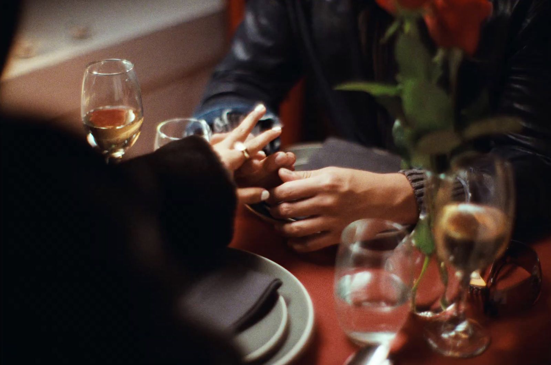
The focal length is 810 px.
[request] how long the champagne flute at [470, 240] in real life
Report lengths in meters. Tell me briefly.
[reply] Probably 0.188 metres.
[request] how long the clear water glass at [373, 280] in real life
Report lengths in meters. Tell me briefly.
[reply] Probably 0.121 metres.
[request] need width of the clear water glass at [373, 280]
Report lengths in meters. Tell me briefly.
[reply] Best guess: 0.074 metres.
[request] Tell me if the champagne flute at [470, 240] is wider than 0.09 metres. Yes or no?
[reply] No
